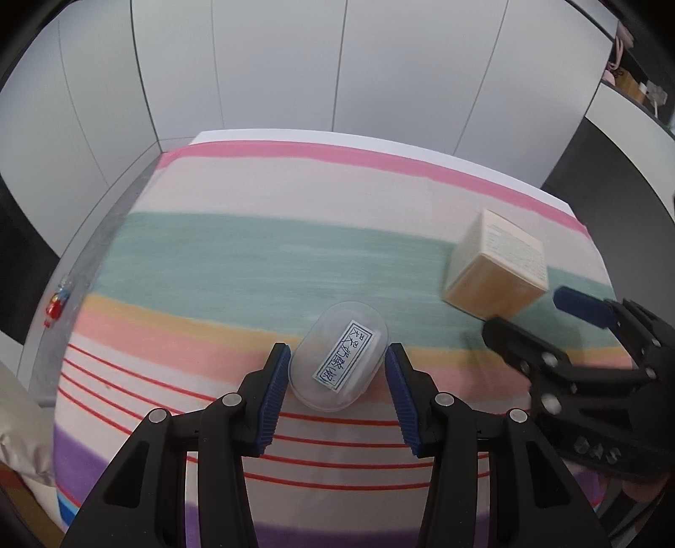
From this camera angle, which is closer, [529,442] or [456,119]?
[529,442]

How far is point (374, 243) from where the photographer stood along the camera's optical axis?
0.173 m

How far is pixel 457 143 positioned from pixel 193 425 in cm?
102.1

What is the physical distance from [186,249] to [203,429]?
0.135 meters

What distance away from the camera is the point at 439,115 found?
0.693m

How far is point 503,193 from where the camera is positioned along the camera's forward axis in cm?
23.1

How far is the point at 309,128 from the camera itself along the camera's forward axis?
84.3cm

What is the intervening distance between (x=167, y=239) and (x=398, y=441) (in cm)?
19.8

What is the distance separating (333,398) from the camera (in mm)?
106

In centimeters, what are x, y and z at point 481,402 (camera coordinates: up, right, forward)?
(-6.9, 8.5, 12.3)

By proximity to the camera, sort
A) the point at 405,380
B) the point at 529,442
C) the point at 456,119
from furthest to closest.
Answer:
1. the point at 456,119
2. the point at 405,380
3. the point at 529,442

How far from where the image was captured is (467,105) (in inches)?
24.62

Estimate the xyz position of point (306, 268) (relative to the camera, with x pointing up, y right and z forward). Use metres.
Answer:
(0.010, -0.018, 0.158)

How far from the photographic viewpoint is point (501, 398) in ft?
0.406

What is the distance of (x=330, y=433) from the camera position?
0.368 ft

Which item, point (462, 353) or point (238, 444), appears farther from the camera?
point (462, 353)

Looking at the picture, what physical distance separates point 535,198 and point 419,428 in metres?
0.326
